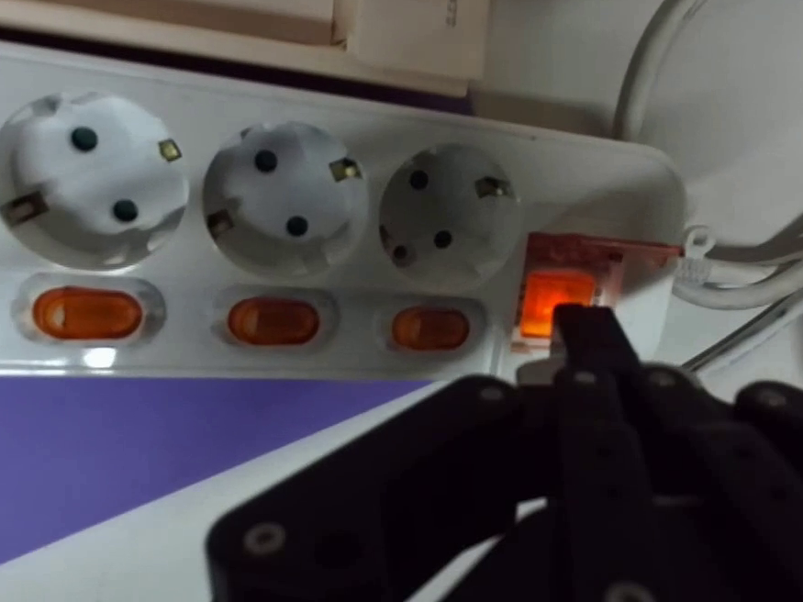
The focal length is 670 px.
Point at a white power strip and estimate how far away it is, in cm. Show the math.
Pixel: (569, 183)
Edges: (276, 376), (280, 88)
Size in the image = sqrt((280 - 276)^2 + (376 - 88)^2) = 288 px
True size ≈ 7.3 cm
Depth = focal length * true size / size in the image = 670 * 7.3 / 288 = 17.0 cm
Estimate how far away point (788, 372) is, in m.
0.290
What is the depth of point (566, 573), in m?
0.076
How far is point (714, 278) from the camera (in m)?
0.243
